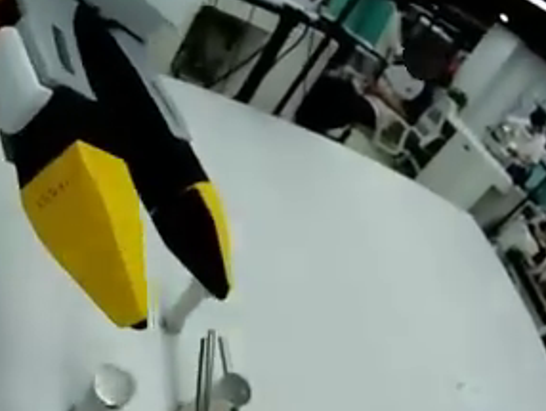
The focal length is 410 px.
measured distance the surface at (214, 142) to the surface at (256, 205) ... 11 centimeters.
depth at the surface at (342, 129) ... 256 centimeters.
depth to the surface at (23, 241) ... 24 centimeters.
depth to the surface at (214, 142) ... 49 centimeters.
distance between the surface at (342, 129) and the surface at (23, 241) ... 245 centimeters.
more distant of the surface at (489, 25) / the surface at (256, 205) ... The surface at (489, 25).
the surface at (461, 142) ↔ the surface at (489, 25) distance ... 308 centimeters.
